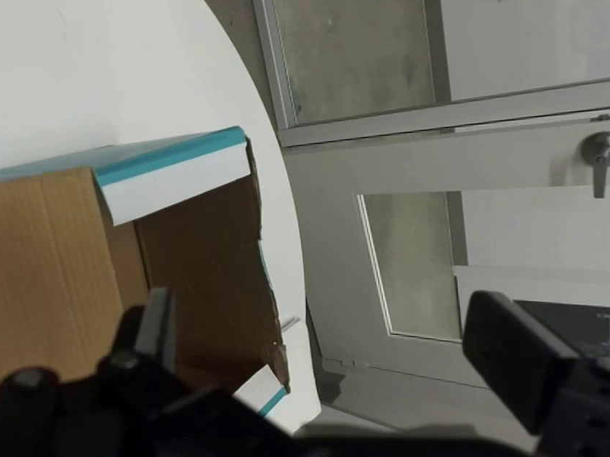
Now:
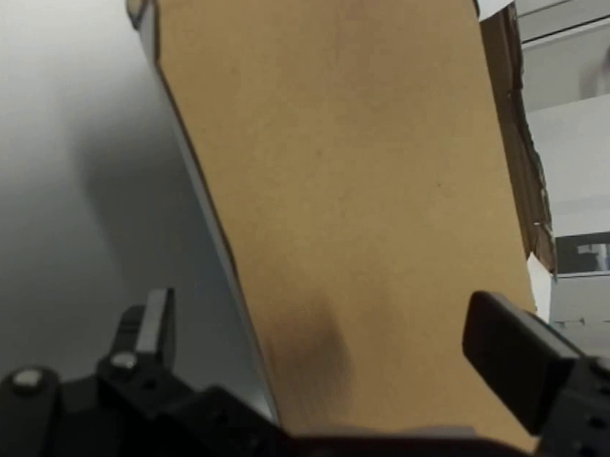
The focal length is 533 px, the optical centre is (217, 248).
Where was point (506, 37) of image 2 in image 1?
[249, 200]
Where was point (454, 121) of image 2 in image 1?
[70, 300]
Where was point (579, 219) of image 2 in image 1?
[580, 290]
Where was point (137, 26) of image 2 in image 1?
out of view
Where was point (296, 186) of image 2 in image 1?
out of view
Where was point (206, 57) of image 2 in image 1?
out of view
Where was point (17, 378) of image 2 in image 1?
on the gripper
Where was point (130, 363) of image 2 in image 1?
on the gripper
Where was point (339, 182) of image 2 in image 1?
out of view
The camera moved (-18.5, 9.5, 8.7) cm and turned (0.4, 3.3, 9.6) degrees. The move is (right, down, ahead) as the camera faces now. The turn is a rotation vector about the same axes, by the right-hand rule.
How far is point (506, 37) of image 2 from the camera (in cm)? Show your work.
In image 1: (249, 200)
Lens distortion: small
With the camera's turn undone = (249, 200) rotated by (-0.4, -3.3, -9.6) degrees = (210, 202)
Parallax in x = 210 - 506 = -296 px
Pixels from centre = 210 - 217 = -7 px
Depth = (focal length * move right - pixels from centre * move ahead) / parallax = (533 * (-18.5) - (-7) * 8.7) / (-296) = (-9860.5 - (-60.9)) / (-296) = -9799.6 / (-296) = 33.1 cm
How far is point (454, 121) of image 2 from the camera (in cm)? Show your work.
In image 1: (70, 300)
Lens distortion: small
With the camera's turn undone = (70, 300) rotated by (-0.4, -3.3, -9.6) degrees = (48, 331)
Parallax in x = 48 - 454 = -406 px
Pixels from centre = 48 - 217 = -169 px
Depth = (focal length * move right - pixels from centre * move ahead) / parallax = (533 * (-18.5) - (-169) * 8.7) / (-406) = (-9860.5 - (-1470.3)) / (-406) = -8390.2 / (-406) = 20.7 cm
